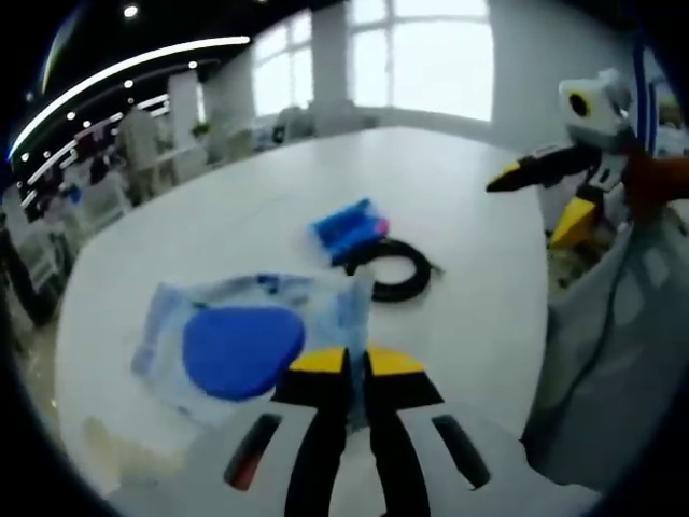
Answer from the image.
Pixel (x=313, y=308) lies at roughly 14.7 centimeters from the camera.
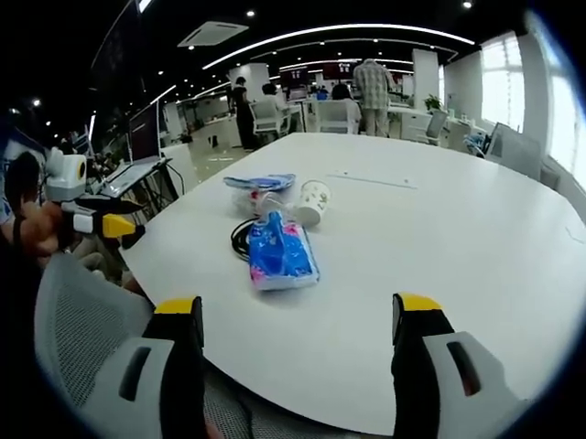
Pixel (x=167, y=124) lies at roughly 437.7 centimeters from the camera.
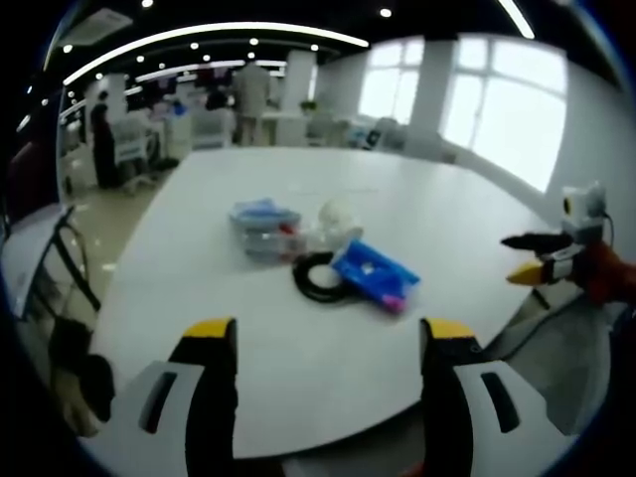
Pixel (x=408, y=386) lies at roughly 19.9 centimeters from the camera.
